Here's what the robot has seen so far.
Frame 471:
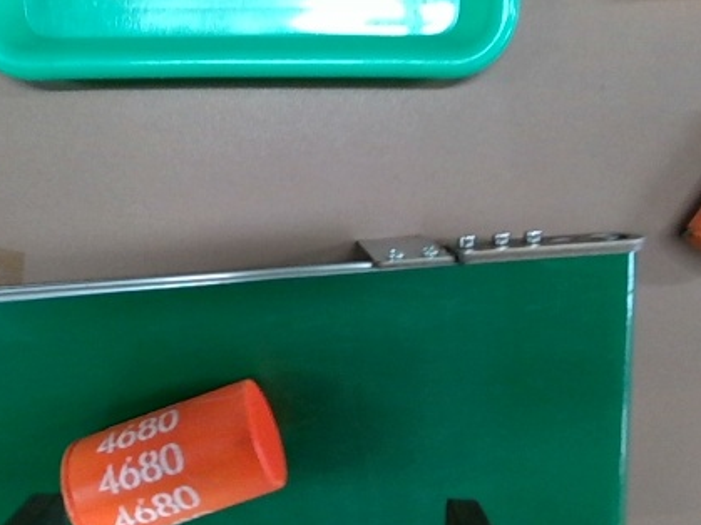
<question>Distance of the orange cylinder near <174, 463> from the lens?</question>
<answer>That's 23.4 cm.</answer>
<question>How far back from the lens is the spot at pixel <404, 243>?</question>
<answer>Estimated at 31.8 cm.</answer>
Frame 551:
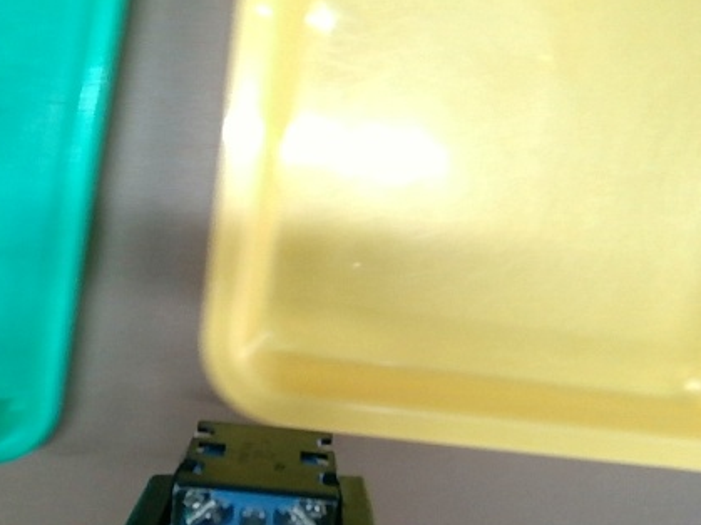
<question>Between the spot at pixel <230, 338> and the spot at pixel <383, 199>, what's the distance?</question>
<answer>That's roughly 9.1 cm.</answer>
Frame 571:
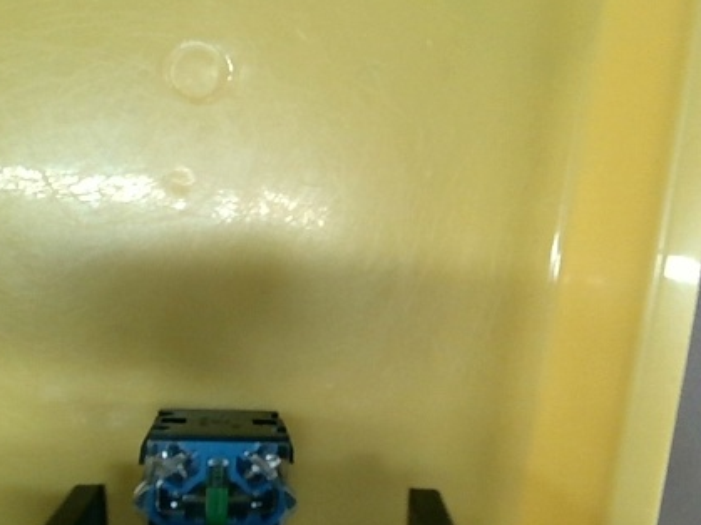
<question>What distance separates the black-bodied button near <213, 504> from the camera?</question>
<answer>I'd estimate 14.5 cm.</answer>
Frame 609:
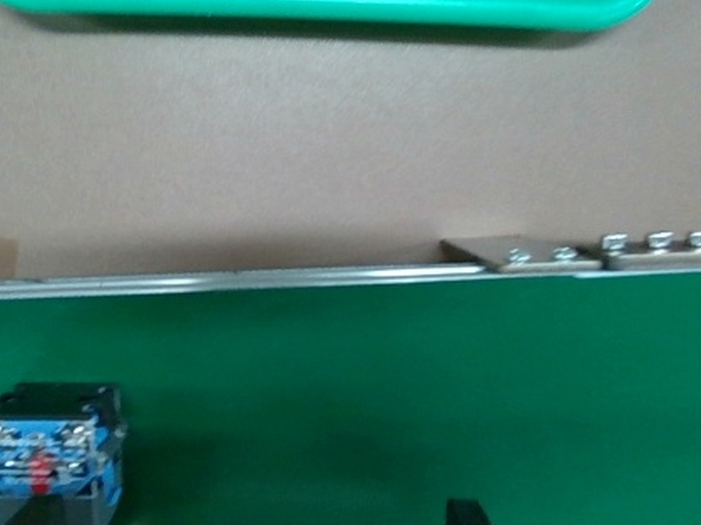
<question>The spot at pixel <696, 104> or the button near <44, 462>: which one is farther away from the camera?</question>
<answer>The spot at pixel <696, 104> is farther.</answer>
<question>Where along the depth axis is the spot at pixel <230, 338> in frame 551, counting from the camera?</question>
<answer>It's roughly 26.7 cm from the lens.</answer>
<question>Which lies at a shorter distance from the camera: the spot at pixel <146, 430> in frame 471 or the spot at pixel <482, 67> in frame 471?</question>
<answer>The spot at pixel <146, 430> in frame 471.</answer>
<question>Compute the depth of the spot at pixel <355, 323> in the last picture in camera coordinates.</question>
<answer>Close to 20.0 cm.</answer>
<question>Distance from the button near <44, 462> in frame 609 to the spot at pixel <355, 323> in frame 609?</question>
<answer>Somewhere around 9.8 cm.</answer>
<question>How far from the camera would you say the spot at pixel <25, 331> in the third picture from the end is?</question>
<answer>It's roughly 28.0 cm from the lens.</answer>
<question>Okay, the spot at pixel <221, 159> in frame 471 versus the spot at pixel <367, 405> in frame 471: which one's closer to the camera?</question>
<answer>The spot at pixel <367, 405> in frame 471 is nearer.</answer>
